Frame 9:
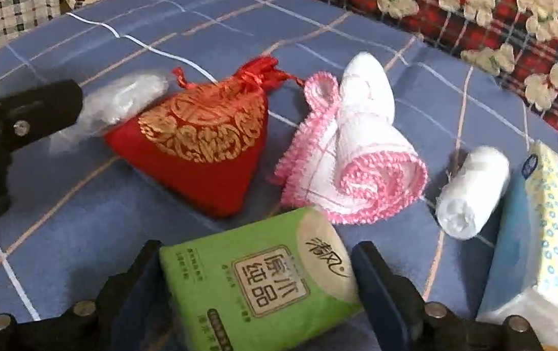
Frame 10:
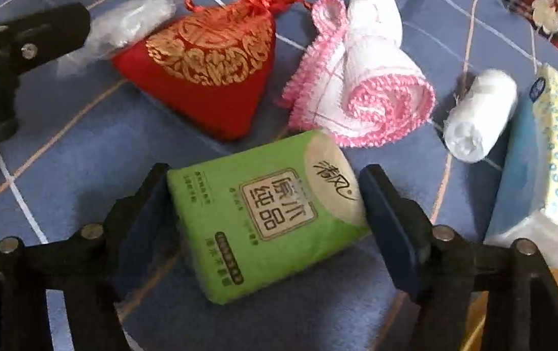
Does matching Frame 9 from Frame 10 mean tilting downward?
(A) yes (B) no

B

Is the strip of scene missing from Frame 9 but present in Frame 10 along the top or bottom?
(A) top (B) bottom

B

